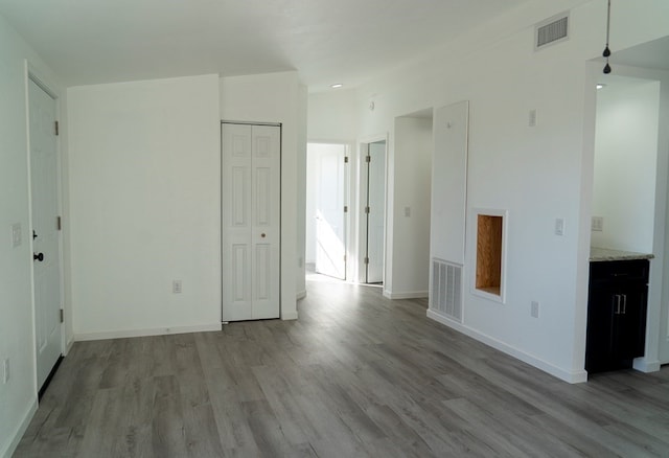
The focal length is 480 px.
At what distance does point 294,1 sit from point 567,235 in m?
2.52

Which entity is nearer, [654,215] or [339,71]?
[654,215]

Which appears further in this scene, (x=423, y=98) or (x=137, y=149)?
(x=423, y=98)

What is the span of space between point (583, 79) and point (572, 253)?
123cm

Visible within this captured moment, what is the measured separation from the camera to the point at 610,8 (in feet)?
10.4

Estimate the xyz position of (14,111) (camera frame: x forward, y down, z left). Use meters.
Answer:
(2.70, -0.66, 1.79)

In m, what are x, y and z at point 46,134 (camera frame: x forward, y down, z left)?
(3.57, -0.70, 2.13)

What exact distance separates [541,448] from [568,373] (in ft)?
3.67

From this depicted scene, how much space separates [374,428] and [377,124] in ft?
14.9

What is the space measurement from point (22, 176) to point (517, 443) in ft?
10.5

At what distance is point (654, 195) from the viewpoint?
12.1ft

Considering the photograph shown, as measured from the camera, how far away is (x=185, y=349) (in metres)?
4.18

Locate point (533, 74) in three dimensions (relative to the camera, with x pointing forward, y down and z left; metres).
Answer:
(3.83, -1.22, -1.58)

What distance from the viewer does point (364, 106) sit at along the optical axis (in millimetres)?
6926

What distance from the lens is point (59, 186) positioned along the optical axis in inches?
155

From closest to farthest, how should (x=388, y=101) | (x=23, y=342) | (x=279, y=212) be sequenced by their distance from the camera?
1. (x=23, y=342)
2. (x=279, y=212)
3. (x=388, y=101)

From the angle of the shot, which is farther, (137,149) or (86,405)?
(137,149)

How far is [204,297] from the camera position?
187 inches

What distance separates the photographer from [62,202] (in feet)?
13.1

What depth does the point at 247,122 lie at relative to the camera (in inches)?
196

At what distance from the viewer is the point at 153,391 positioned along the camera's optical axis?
10.8 ft

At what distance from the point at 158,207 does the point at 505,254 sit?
318 cm

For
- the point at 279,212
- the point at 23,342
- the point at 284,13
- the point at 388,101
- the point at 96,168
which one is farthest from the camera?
the point at 388,101
